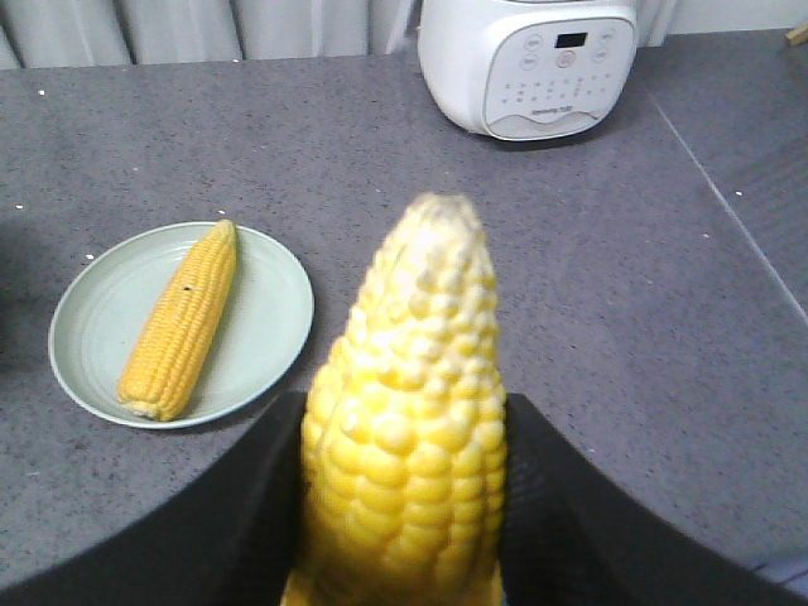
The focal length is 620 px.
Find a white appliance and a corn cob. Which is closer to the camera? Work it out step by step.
White appliance: pixel (518, 70), depth ≈ 59.9 cm
Corn cob: pixel (160, 373), depth ≈ 43.6 cm
Compare the depths: 43.6 < 59.9
Closer to the camera: corn cob
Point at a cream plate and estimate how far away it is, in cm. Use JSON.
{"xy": [105, 308], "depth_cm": 51.8}
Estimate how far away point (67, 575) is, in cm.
6.3
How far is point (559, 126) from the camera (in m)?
0.664
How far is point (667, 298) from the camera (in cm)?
56.5
